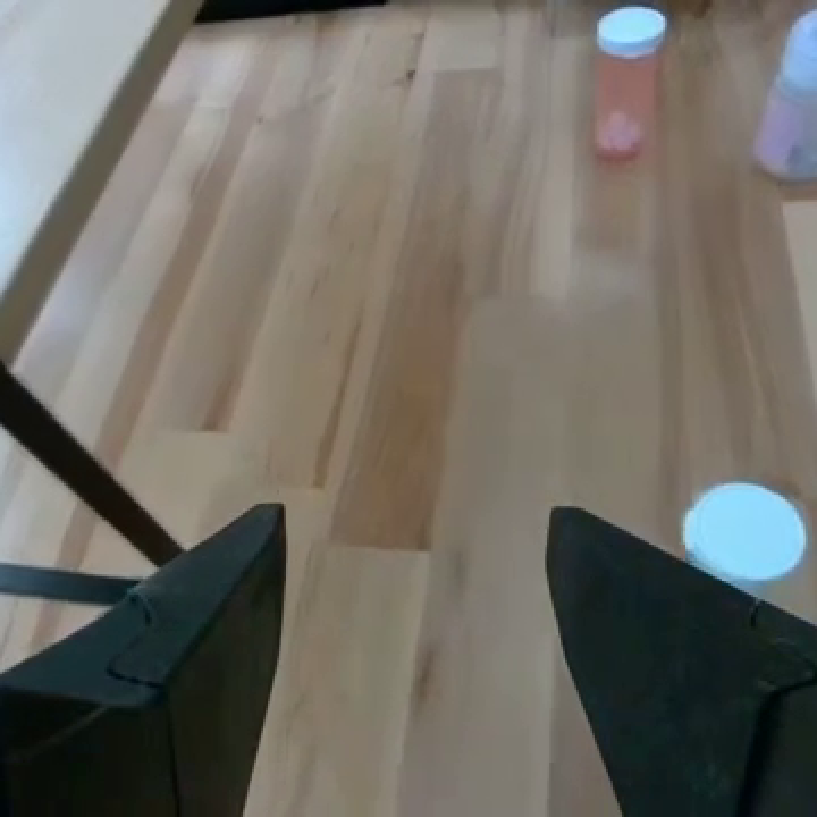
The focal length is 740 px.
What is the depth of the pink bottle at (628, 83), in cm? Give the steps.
True span ≈ 2.5 cm
Endpoints: (597, 82), (656, 85)
Apparent span = sqrt((656 - 597)^2 + (85 - 82)^2) = 59 px
Depth = focal length * true span / apparent span = 740 * 2.5 / 59 = 31.4 cm
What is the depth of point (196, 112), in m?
0.438
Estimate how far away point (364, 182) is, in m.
0.372
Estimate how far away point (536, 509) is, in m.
0.259
